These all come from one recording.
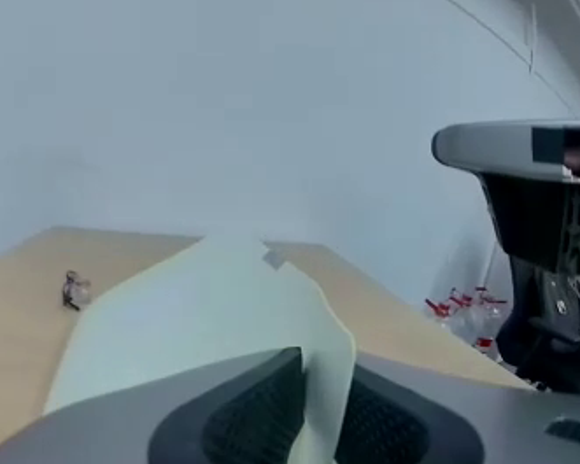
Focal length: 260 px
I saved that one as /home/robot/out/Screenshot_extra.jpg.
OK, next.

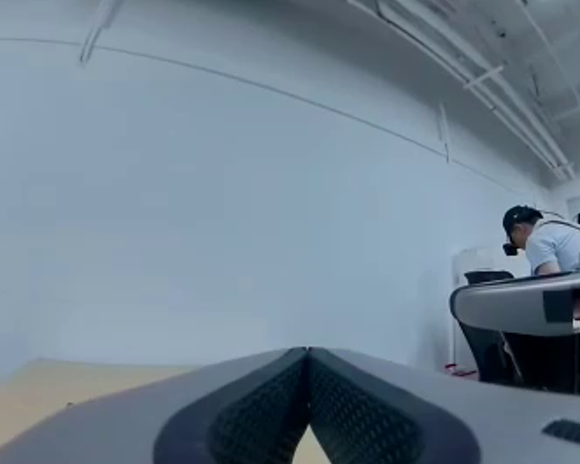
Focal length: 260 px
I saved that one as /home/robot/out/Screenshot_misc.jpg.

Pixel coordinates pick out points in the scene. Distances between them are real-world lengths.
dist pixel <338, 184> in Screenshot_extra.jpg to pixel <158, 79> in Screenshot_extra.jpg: 0.811 m
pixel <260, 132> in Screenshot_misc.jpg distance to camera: 1.347 m
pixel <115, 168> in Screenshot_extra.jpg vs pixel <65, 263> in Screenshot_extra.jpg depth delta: 0.295 m
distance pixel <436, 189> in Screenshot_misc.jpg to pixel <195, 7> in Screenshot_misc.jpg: 2.209 m
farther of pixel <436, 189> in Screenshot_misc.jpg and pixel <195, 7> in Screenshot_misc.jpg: pixel <436, 189> in Screenshot_misc.jpg
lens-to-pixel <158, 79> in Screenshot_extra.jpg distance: 0.801 m
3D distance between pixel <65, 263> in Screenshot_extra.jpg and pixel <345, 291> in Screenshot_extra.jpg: 0.706 m
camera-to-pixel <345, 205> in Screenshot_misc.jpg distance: 1.506 m
